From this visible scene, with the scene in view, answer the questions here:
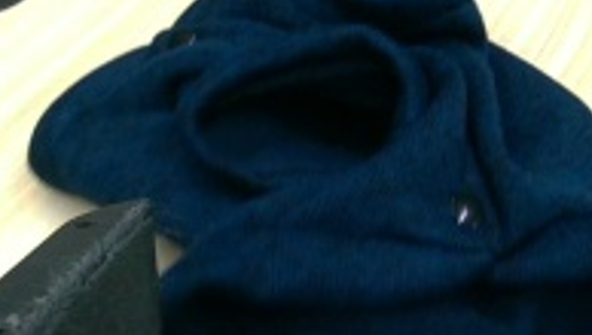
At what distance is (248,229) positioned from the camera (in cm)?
19.8

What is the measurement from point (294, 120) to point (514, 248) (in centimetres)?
9.6

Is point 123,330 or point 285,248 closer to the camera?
point 123,330

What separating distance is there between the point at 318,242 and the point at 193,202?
2.38 inches

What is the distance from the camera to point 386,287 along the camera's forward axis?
0.187 metres

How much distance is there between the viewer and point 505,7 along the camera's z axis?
331 mm

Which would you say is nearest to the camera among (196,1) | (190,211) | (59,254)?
(59,254)

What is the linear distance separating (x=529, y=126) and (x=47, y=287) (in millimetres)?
216

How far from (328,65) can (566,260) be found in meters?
0.104

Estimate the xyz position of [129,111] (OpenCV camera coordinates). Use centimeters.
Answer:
(-6.2, -2.1, 26.0)

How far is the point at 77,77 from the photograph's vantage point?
300 millimetres

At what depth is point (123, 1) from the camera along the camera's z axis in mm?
330

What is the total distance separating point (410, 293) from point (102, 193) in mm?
120

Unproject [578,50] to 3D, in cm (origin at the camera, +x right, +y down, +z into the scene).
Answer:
(13.8, -5.7, 31.3)

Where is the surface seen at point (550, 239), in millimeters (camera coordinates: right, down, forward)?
(79, 22, 197)

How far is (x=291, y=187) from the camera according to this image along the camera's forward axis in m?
0.200

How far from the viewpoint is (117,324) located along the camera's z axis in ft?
0.280

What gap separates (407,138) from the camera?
0.659 feet

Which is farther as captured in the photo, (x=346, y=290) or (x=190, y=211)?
(x=190, y=211)

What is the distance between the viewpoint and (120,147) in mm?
250

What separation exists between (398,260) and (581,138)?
0.106 metres

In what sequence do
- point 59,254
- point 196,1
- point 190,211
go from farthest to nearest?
point 196,1 > point 190,211 > point 59,254

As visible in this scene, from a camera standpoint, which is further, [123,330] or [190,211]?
[190,211]
